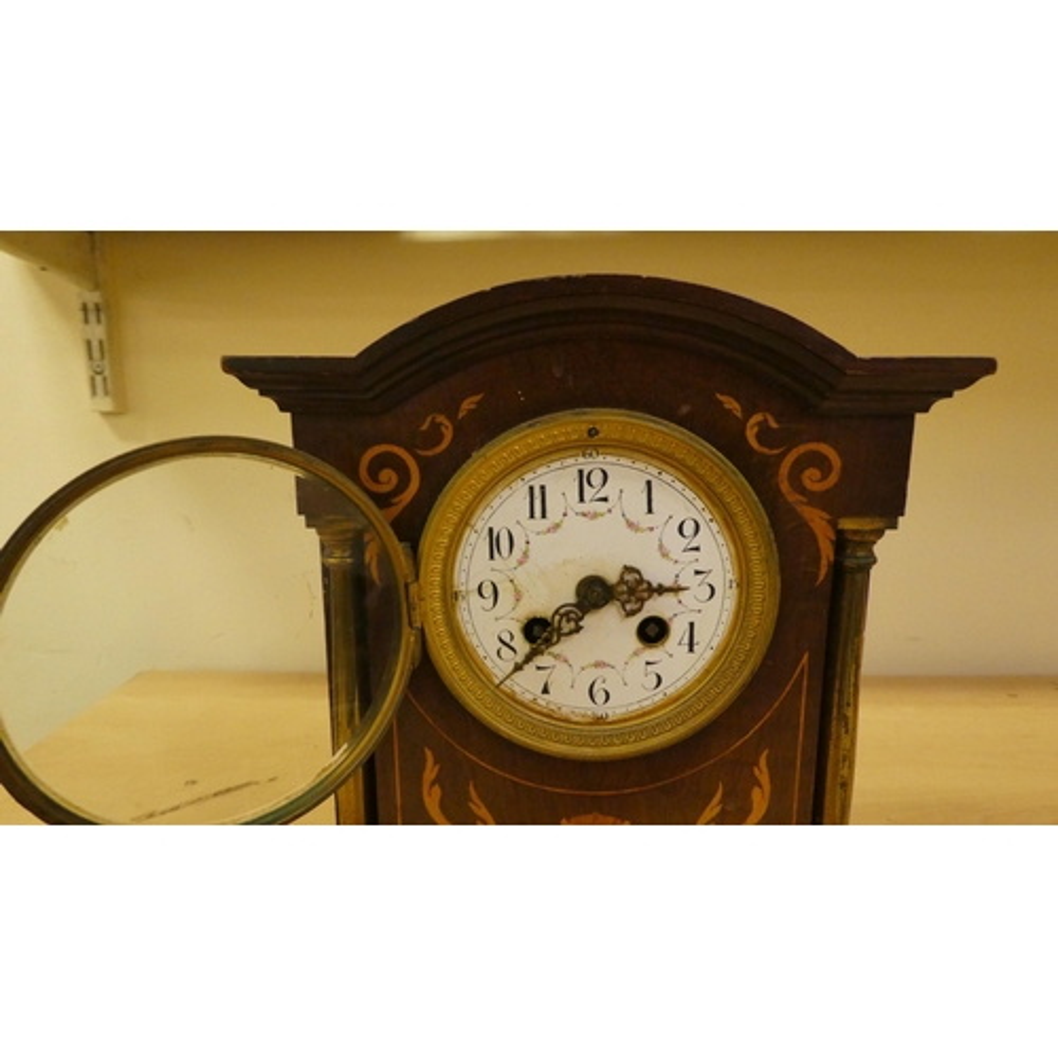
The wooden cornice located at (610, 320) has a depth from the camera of 44.8 cm.
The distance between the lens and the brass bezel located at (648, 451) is 45.8 cm.
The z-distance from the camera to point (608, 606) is 47.0 cm.
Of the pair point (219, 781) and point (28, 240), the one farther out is point (28, 240).
